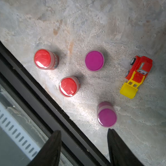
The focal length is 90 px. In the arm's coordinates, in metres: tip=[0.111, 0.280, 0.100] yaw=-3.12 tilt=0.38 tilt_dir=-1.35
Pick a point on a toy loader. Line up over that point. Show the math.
Toy loader: pixel (137, 74)
Where the gripper would land: (86, 104)
Gap right in the picture ≈ 0.085 m
Gap up in the picture ≈ 0.057 m
Picture right, in the arm's axes = (cos(yaw), sin(yaw)) = (cos(-3.12), sin(-3.12)) = (-1.000, -0.022)
Picture up, in the arm's axes = (-sin(yaw), cos(yaw)) = (0.022, -1.000)
Move = gap right × picture right + gap up × picture up = 0.085 × (-1.000, -0.022) + 0.057 × (0.022, -1.000) = (-0.084, -0.059) m
Target = tip + move = (0.111, 0.280) + (-0.084, -0.059) = (0.027, 0.221) m
Distance to move = √((-0.084)² + (-0.059)²) = 0.103 m
Lined up to begin with (within 0.02 m)? 0.103 ≥ 0.02, so no
